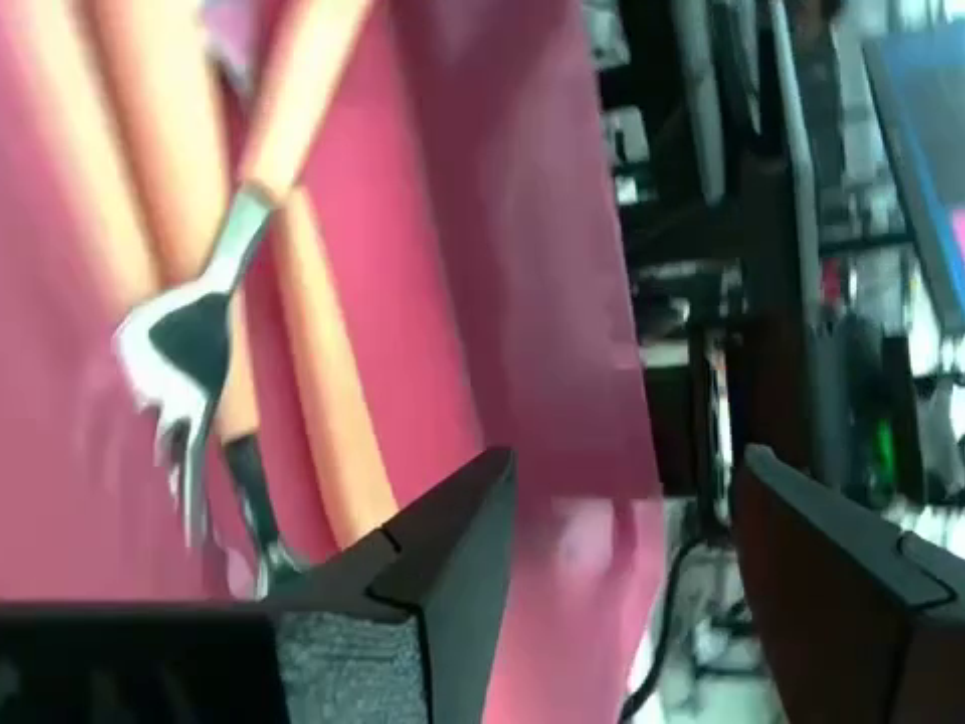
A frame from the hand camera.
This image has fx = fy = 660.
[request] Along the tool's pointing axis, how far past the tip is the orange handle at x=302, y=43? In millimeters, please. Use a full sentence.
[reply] The gripper's remaining advance to be level with the orange handle at x=302, y=43 is 90mm.
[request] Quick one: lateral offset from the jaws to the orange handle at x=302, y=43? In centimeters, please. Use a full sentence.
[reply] The side offset from the fingertips to the orange handle at x=302, y=43 works out to 7.6cm left.
